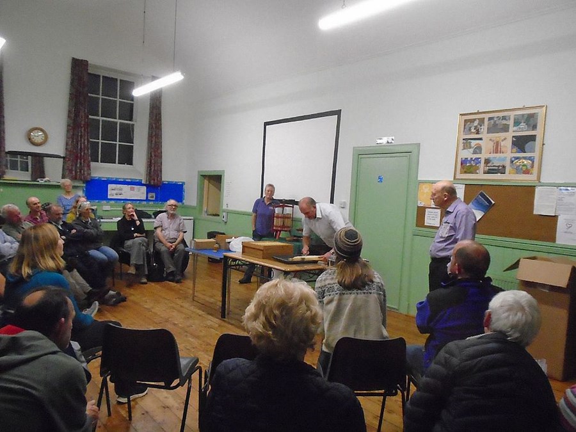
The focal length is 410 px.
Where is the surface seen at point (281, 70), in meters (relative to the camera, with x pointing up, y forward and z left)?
(2.41, 6.75, 0.11)

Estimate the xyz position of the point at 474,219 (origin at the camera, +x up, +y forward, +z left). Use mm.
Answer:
(-35, 3727, -1705)

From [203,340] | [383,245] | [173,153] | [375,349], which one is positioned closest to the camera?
[375,349]

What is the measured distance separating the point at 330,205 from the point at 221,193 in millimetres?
3829

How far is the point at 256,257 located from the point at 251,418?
3033mm

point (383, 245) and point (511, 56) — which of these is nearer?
point (511, 56)

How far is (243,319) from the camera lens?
1371 millimetres

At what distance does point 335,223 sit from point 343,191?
111 cm

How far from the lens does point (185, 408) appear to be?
214 cm

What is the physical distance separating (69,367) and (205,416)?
467mm

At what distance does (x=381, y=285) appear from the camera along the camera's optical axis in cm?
226

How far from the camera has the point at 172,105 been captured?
878cm

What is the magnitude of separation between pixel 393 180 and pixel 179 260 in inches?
135

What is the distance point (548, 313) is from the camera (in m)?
3.39

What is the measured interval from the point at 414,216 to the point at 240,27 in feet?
13.0

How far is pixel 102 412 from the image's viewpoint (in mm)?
2572

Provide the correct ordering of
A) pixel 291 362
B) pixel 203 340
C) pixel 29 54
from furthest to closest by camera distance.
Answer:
pixel 29 54, pixel 203 340, pixel 291 362

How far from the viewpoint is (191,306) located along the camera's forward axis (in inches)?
195

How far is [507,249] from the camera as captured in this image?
4219 mm

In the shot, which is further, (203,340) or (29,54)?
(29,54)

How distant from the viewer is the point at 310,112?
6.37 metres

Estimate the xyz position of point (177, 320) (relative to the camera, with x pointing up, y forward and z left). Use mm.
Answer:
(-1125, 4395, 1190)

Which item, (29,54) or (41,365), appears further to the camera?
(29,54)
